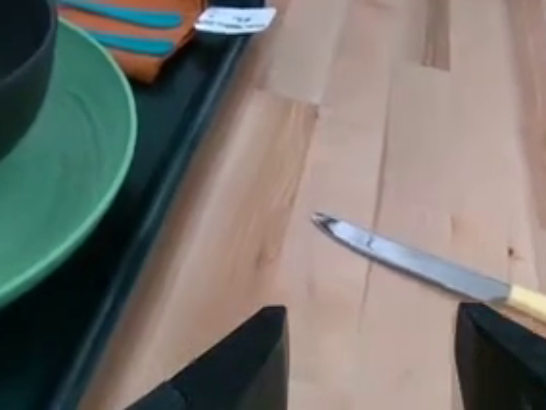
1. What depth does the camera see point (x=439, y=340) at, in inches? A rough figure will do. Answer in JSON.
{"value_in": 11}
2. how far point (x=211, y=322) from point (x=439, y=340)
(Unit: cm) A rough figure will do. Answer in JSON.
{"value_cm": 11}
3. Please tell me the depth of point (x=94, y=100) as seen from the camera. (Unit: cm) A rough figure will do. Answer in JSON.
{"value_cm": 33}
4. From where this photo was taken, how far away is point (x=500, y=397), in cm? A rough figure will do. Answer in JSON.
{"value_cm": 8}
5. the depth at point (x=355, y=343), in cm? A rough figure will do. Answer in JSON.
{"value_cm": 28}
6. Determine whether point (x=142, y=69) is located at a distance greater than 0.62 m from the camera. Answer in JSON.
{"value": false}
